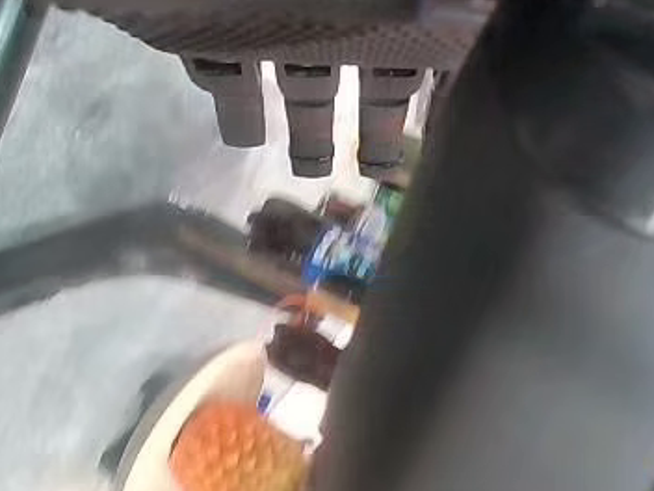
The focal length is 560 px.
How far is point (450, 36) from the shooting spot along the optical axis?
0.069 m

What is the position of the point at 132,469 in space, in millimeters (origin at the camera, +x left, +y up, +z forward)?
(148, -171, 451)

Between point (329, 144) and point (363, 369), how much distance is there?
0.130 m

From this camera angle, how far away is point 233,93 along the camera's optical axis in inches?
6.24

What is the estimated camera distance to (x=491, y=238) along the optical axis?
51 millimetres

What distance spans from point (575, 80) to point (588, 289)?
18 millimetres

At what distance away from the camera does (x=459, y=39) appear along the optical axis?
71mm

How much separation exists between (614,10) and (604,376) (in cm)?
3.2

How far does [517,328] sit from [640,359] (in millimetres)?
11

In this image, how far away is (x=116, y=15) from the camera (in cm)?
6.7

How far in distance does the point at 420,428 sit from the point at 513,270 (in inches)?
0.76

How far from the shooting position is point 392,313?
0.201 ft

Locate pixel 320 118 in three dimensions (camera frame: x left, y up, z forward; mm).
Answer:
(2, 39, 171)

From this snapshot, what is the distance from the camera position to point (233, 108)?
0.553ft

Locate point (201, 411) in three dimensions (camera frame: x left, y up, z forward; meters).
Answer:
(0.105, -0.140, 0.492)

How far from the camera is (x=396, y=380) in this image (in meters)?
0.060

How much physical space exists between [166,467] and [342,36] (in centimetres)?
49.1

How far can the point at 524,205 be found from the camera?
4.9cm
